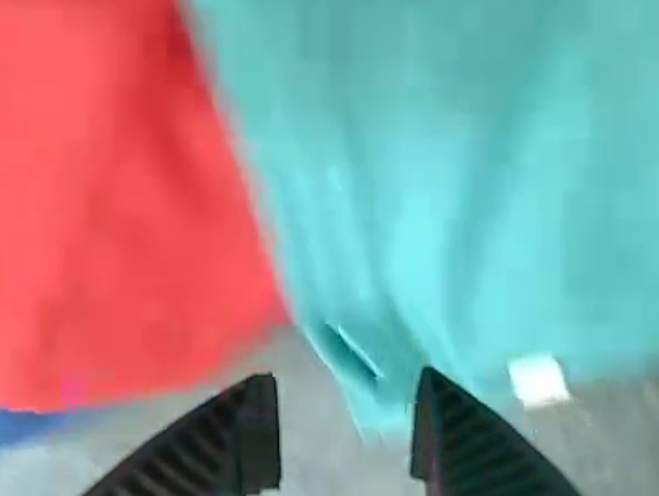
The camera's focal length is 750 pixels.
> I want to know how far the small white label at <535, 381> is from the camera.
8.7 in
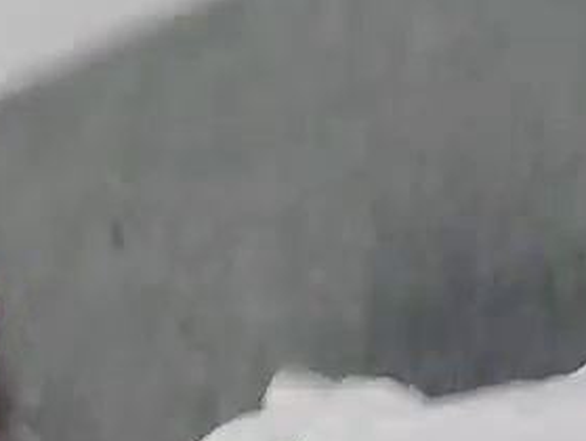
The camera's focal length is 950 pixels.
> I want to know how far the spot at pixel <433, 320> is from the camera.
15.2 in
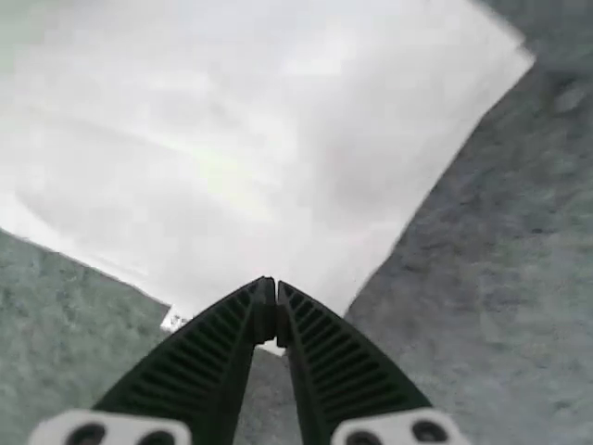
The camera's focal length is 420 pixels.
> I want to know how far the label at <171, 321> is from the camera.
7.7 in
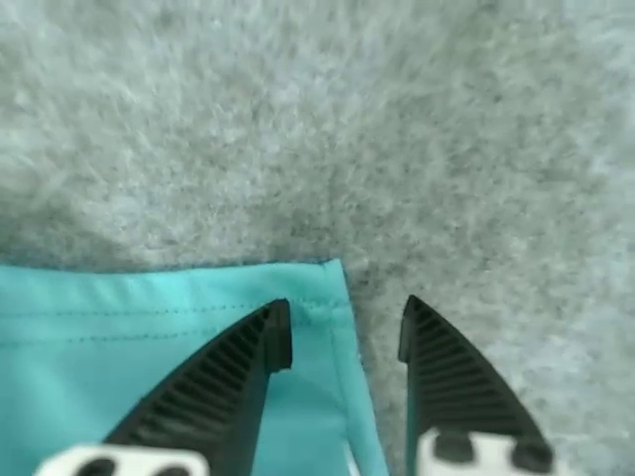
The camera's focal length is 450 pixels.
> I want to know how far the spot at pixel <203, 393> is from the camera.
3.7 in
